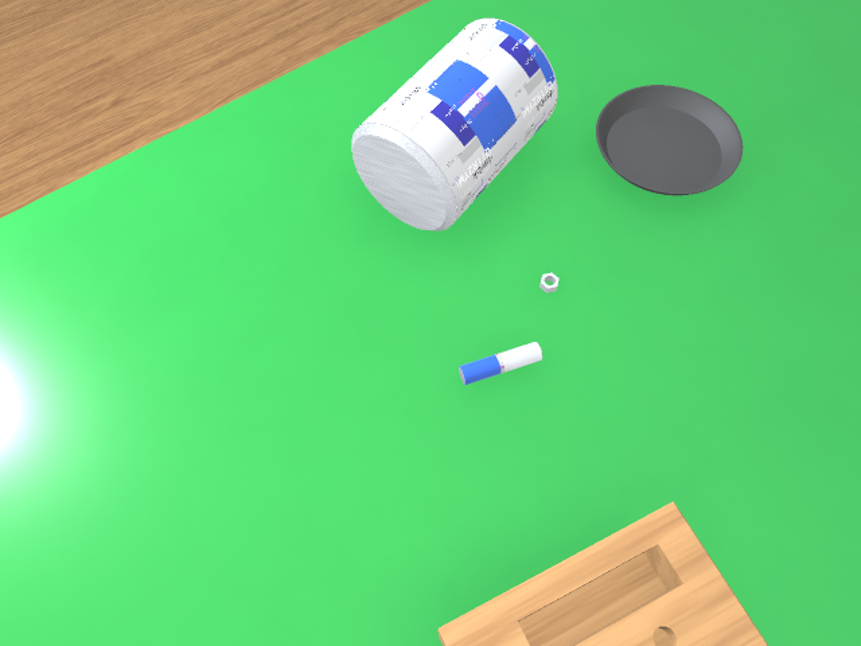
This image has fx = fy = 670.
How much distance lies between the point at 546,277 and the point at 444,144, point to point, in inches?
4

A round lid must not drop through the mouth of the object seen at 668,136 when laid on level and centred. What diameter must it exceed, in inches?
3

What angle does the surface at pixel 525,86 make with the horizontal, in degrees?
48

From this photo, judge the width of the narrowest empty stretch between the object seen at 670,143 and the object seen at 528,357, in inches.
5

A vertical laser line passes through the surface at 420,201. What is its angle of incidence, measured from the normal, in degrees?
90

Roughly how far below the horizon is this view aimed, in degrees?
62

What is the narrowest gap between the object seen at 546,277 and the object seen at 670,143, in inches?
3

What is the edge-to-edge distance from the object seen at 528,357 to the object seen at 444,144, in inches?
3

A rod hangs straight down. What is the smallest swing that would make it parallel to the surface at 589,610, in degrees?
90

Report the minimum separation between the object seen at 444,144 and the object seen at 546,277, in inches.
2

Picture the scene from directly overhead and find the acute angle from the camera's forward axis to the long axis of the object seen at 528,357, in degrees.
72

